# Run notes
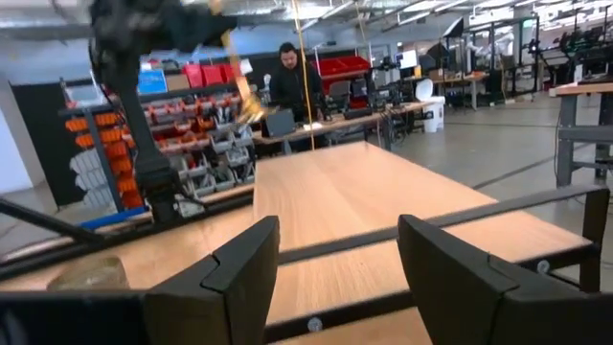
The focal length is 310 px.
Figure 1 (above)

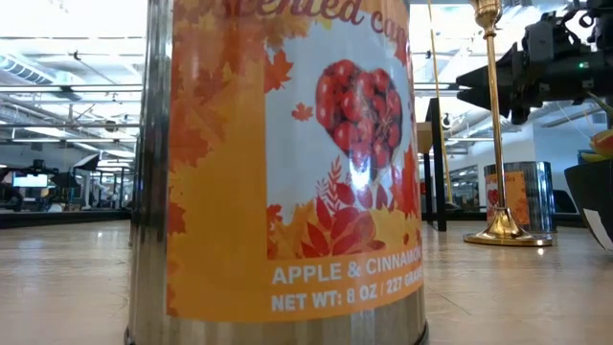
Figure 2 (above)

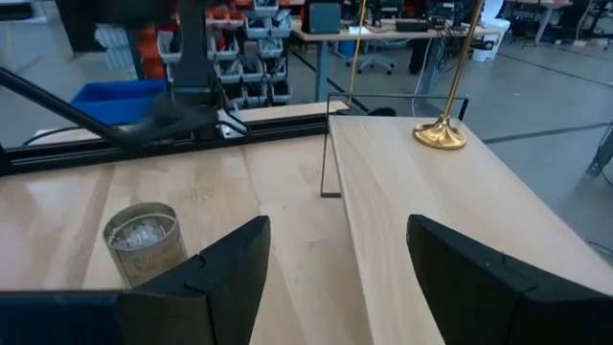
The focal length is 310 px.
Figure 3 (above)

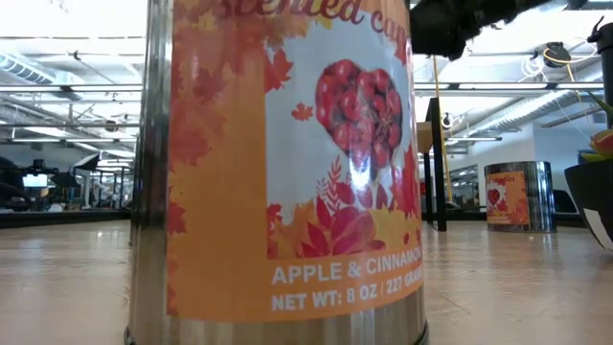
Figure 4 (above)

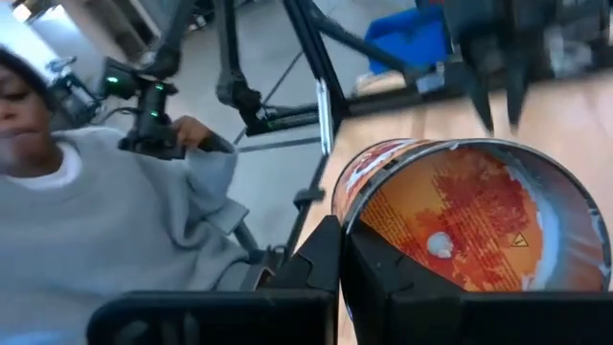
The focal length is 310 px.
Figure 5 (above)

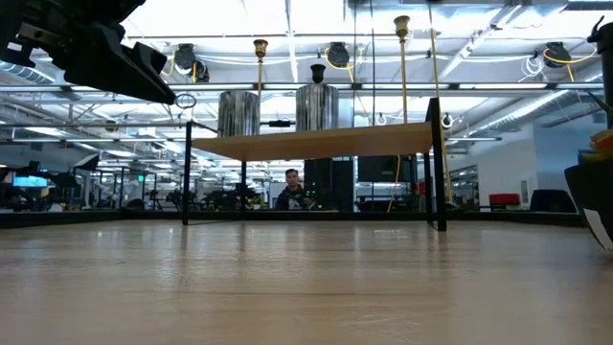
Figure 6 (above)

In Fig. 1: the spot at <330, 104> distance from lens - 2.9 m
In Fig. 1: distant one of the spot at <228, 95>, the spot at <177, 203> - the spot at <228, 95>
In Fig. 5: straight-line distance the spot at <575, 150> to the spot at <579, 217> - 0.4 m
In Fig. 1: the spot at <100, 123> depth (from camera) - 2.2 m
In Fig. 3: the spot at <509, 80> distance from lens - 3.7 m
